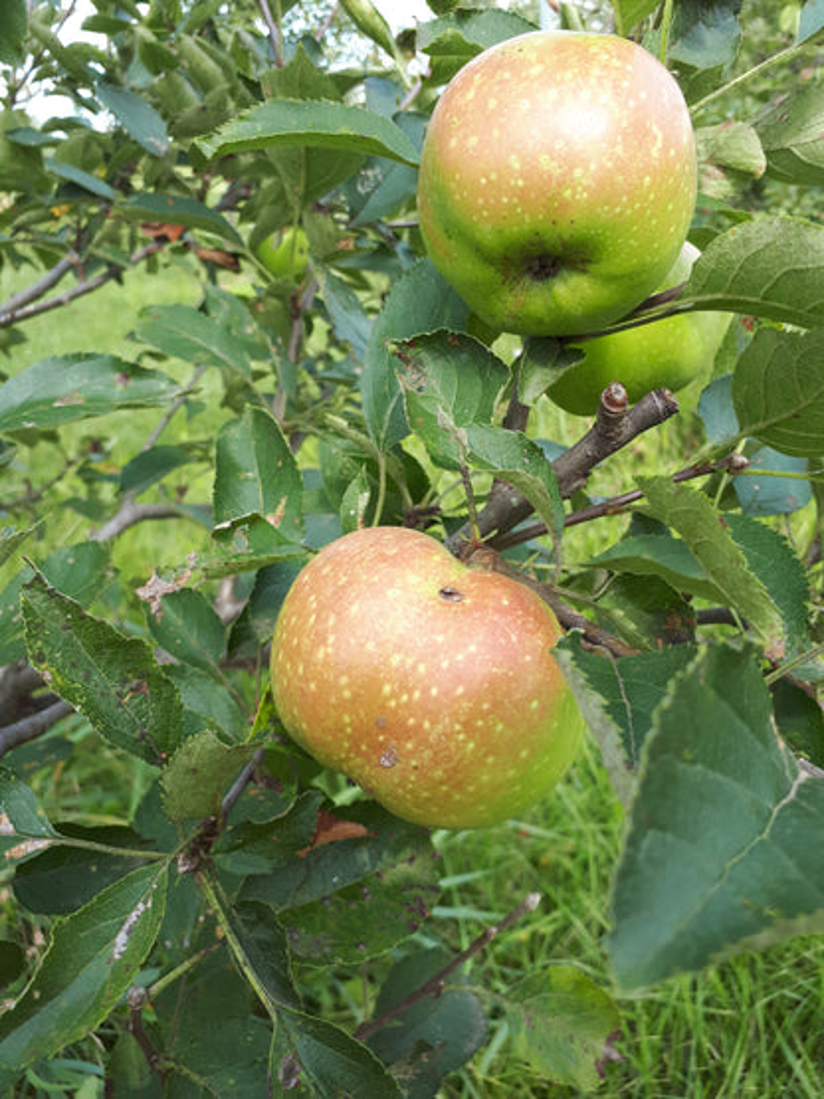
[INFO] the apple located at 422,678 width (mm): 81
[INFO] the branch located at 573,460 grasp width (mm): 10
